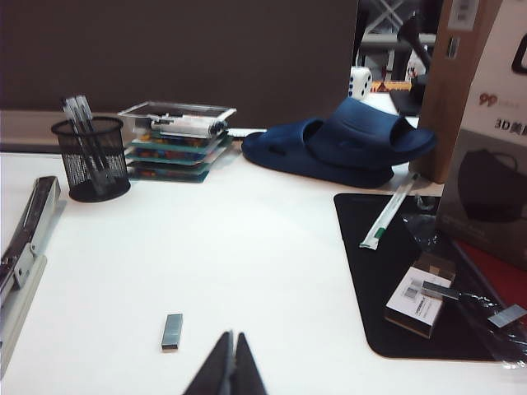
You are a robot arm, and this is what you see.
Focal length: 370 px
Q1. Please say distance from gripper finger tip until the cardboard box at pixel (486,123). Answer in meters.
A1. ~0.372 m

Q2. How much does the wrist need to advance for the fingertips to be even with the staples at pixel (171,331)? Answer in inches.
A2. ~5.6 in

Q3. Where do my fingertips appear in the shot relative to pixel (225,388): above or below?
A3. above

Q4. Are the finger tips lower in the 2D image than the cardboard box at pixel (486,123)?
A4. yes

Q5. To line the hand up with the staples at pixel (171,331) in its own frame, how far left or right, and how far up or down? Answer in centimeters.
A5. 7.4 cm left / 17.5 cm down

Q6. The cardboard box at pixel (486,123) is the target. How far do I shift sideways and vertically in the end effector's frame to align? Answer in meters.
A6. 0.218 m right / 0.052 m down

